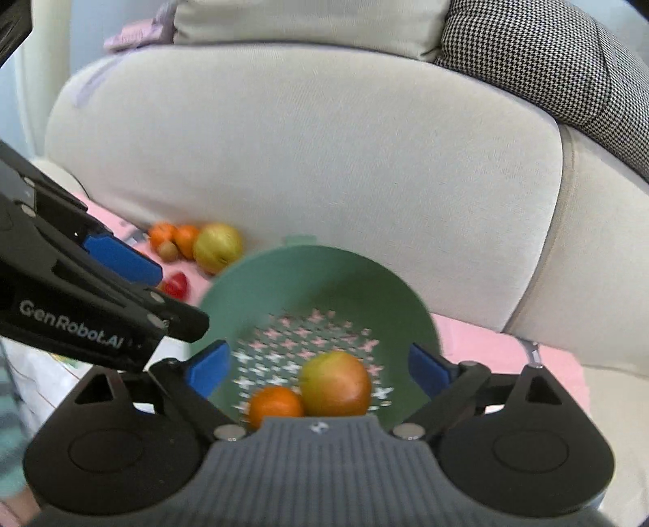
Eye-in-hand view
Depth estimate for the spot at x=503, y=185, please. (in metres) Around 0.291 metres
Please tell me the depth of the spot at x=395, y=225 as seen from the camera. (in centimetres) Around 32.9 centimetres
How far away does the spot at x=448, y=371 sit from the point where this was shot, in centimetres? Around 10.4 centimetres
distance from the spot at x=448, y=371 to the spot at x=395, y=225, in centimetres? Around 24.4 centimetres
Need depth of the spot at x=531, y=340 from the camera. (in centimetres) Around 33.9 centimetres
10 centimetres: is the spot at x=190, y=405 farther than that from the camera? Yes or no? No
